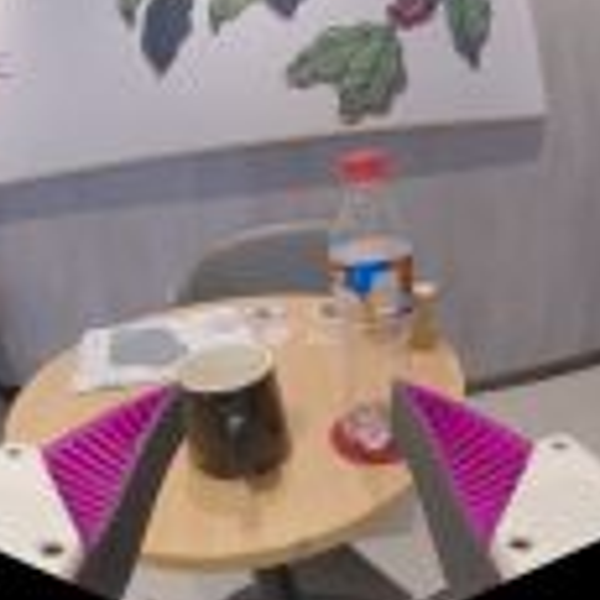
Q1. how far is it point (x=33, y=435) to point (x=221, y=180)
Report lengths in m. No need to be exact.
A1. around 1.20 m

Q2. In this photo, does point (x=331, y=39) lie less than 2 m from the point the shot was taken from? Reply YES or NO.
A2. YES

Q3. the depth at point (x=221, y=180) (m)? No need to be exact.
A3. around 1.50 m

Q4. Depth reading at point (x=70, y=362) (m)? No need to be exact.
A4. around 0.62 m

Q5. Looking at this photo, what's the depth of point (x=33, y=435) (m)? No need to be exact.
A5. around 0.44 m

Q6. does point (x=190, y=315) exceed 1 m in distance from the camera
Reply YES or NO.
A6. NO

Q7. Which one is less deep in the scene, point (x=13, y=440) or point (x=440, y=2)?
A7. point (x=13, y=440)

